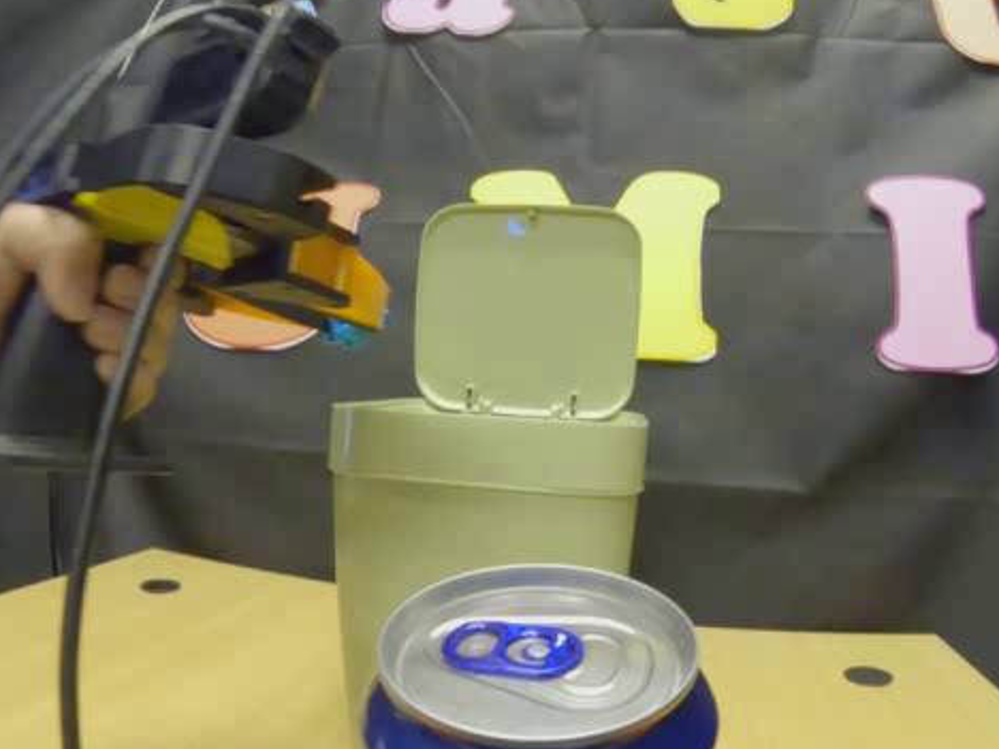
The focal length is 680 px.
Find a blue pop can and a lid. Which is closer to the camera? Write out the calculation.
Blue pop can: at (536, 709), depth ~ 10.2 cm
Lid: at (528, 267), depth ~ 55.2 cm
Comparison: 10.2 < 55.2
Closer to the camera: blue pop can
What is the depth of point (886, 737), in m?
0.518
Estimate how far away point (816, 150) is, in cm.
79.0
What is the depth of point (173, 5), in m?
0.914
